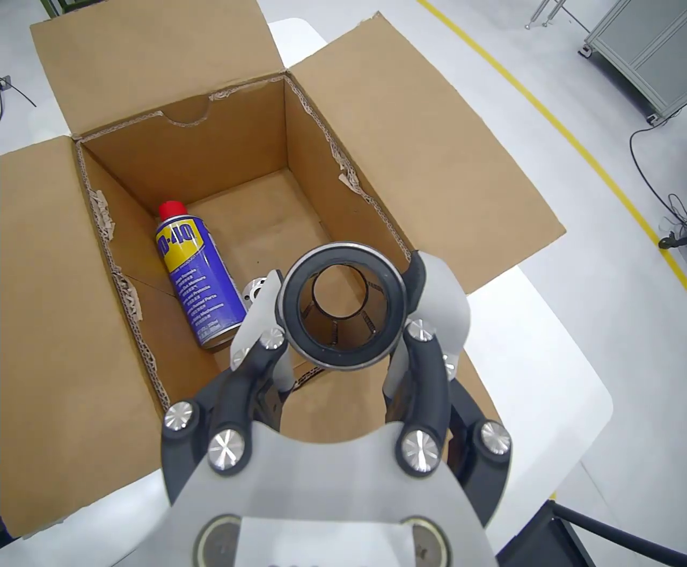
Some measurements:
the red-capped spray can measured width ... 6.1 centimeters
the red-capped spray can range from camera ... 29.1 centimeters
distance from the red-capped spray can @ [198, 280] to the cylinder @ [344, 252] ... 24.6 centimeters
